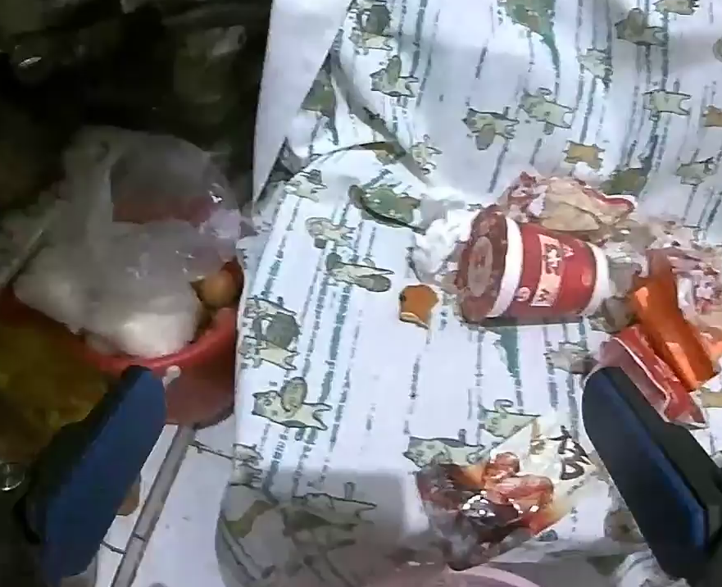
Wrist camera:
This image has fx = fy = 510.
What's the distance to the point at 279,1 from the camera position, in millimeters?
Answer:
about 365mm
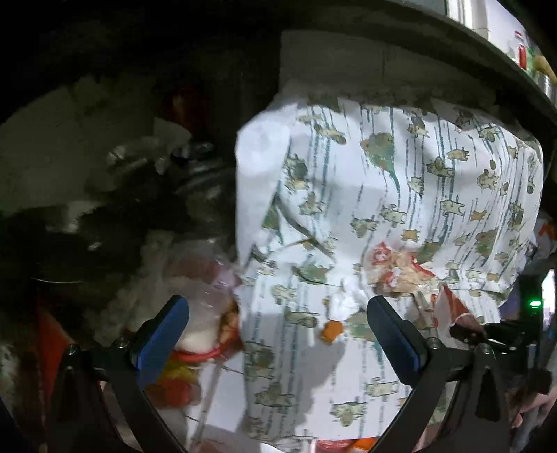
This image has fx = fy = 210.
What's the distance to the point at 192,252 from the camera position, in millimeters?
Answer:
about 406mm
